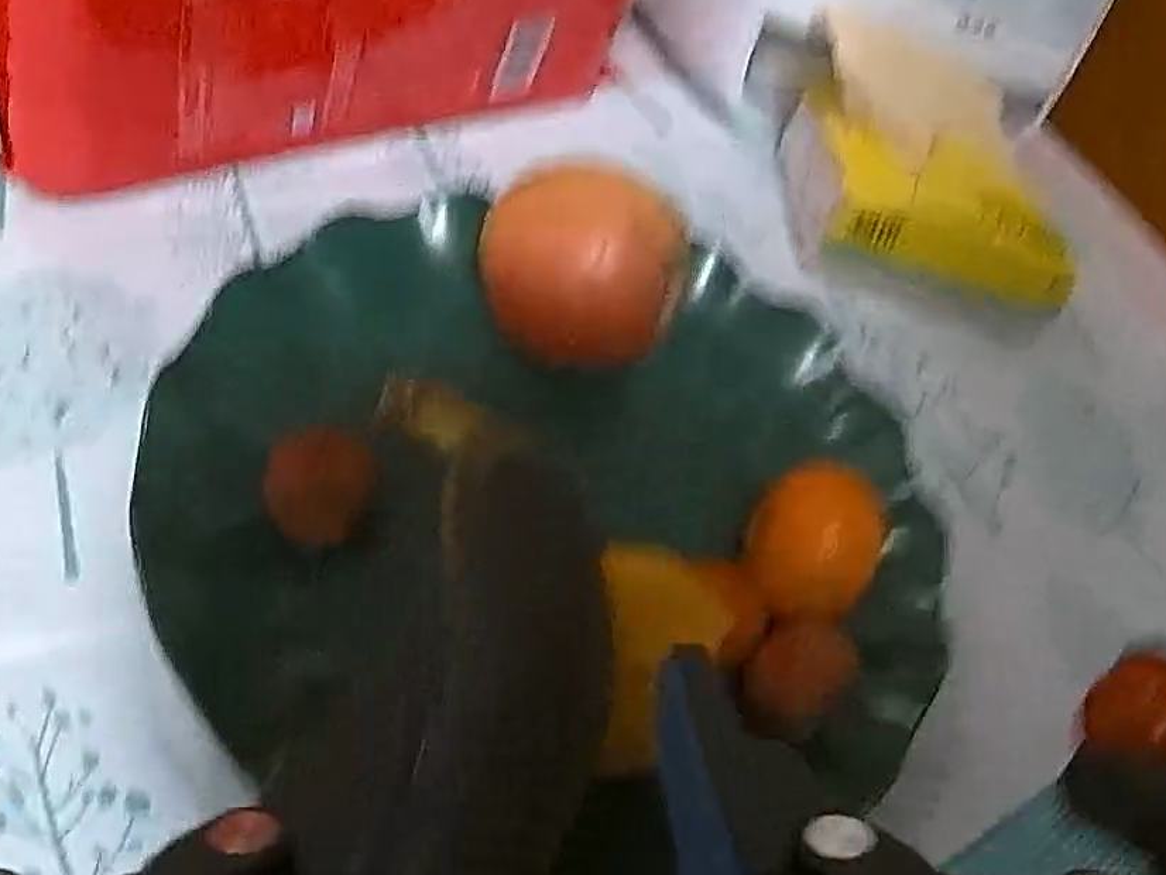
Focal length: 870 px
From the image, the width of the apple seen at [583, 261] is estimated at 0.065 m.
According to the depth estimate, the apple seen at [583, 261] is 0.253 m from the camera.
